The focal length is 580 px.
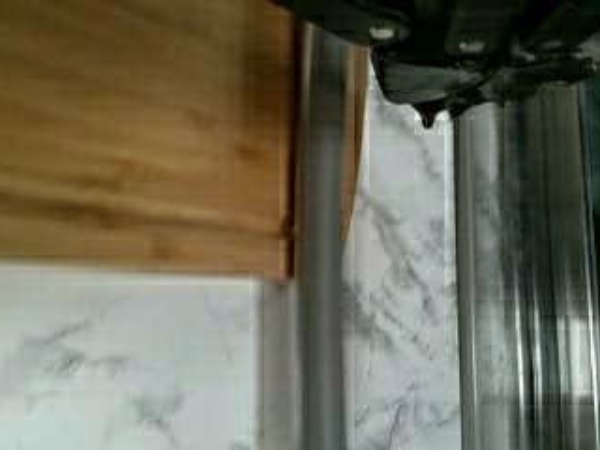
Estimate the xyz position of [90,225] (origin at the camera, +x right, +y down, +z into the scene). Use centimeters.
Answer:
(-5.8, 0.0, 16.7)

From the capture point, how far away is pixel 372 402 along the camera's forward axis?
262mm

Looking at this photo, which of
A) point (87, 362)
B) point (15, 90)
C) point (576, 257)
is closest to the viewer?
point (15, 90)

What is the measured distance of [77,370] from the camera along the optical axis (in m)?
0.18

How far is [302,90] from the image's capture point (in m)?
0.22

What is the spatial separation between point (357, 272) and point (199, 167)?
0.10 metres

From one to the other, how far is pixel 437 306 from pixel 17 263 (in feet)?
0.67

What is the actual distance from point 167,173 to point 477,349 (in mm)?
212

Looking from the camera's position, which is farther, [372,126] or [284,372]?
[372,126]

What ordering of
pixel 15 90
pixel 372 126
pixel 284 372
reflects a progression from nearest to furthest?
1. pixel 15 90
2. pixel 284 372
3. pixel 372 126

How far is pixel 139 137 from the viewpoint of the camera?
0.584 ft

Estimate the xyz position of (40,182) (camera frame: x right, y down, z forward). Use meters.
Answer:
(-0.068, -0.011, 0.159)

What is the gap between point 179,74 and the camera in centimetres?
18.9

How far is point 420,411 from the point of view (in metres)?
0.28

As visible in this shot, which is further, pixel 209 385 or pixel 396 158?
pixel 396 158

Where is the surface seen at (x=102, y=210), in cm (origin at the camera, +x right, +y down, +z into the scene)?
(-5.6, -0.4, 16.9)

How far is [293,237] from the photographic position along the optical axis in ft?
0.70

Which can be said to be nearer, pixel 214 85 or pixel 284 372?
pixel 214 85

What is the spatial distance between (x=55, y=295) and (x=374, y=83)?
178mm

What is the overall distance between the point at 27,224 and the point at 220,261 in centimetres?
5.8

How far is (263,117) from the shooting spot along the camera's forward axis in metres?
0.21

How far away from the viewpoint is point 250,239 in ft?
0.66

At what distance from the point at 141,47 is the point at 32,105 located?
0.128 feet
